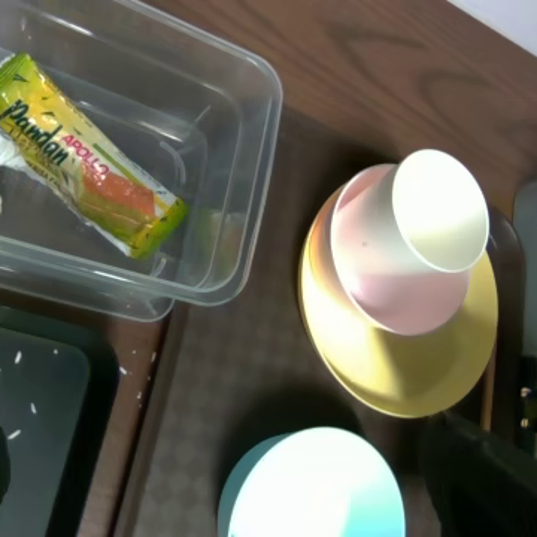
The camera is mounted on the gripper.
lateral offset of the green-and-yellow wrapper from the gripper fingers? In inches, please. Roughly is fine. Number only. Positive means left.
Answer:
3
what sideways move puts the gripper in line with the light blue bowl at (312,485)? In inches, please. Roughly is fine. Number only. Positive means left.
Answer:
-3
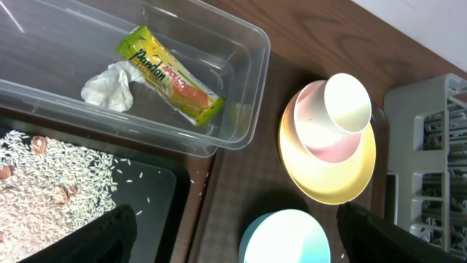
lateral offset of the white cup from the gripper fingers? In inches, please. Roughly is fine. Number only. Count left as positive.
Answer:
-5
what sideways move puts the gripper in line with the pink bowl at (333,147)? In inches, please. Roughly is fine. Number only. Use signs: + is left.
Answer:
-6
